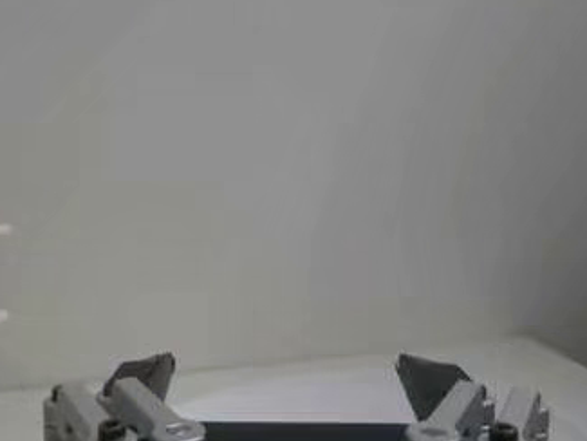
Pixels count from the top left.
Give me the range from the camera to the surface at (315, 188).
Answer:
69.1 cm
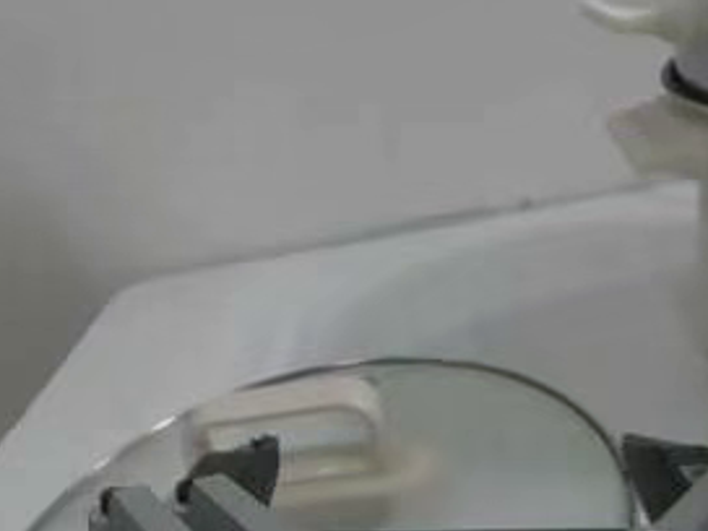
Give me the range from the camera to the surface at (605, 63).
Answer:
66.7 cm
